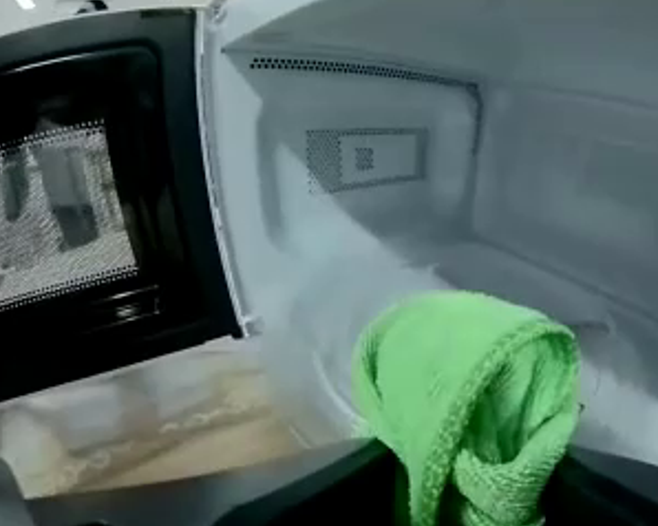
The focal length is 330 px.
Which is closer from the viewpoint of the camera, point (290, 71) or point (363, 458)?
point (363, 458)

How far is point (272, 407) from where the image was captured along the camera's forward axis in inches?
9.28

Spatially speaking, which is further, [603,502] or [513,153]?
[513,153]

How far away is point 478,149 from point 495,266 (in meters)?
0.13

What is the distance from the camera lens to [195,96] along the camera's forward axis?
8.22 inches

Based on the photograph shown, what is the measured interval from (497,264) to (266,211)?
21.7 cm

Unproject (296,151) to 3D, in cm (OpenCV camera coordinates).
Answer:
(-2.8, -8.7, 27.0)

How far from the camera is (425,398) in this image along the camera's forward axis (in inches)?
2.88

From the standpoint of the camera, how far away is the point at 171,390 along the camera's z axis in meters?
0.26

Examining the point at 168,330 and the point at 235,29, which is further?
the point at 168,330

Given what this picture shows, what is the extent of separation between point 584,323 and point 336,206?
235 millimetres

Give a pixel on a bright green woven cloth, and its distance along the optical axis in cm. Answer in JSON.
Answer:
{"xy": [462, 443], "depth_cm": 6.6}

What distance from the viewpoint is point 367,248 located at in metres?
0.32

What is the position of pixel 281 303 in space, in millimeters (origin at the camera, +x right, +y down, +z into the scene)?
(-40, 33, 289)

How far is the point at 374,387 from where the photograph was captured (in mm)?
93

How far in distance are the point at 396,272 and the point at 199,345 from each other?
17.7 centimetres

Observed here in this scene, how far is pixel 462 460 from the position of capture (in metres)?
0.06

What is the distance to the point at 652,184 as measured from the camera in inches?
7.06
